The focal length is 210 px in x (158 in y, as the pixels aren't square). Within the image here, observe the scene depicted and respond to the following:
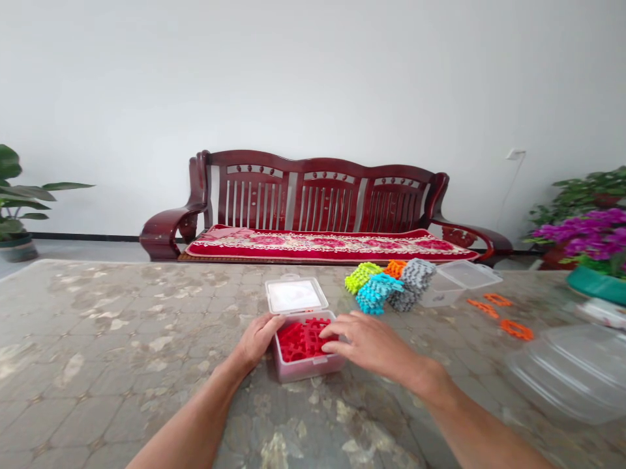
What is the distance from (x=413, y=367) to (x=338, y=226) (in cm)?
127.8

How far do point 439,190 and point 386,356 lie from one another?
5.370ft

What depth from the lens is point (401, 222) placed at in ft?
5.346

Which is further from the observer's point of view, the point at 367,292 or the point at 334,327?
the point at 367,292

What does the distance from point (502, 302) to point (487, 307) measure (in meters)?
0.079

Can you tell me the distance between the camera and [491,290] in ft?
2.312

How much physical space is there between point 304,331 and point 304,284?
13.8 cm

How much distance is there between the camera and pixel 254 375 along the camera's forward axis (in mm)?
339

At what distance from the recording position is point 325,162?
136.5 cm

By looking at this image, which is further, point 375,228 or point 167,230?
point 375,228

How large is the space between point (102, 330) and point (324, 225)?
49.48 inches

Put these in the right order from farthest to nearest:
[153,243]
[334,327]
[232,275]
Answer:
[153,243] → [232,275] → [334,327]

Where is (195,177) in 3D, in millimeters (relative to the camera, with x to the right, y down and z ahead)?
(-716, -461, 1188)

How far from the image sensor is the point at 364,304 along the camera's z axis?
522 mm

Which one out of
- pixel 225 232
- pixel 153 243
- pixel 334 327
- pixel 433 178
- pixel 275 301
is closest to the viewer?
pixel 334 327

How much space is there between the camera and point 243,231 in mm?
1292

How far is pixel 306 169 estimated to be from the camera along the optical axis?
1350 millimetres

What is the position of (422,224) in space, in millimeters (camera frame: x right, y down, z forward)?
(833, -106, 1652)

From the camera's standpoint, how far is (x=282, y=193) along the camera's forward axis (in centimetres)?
136.7

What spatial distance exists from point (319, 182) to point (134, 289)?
1210mm

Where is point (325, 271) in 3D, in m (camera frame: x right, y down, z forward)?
(0.037, 0.161, 0.680)

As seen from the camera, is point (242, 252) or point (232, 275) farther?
point (242, 252)

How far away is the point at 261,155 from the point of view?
4.181 feet
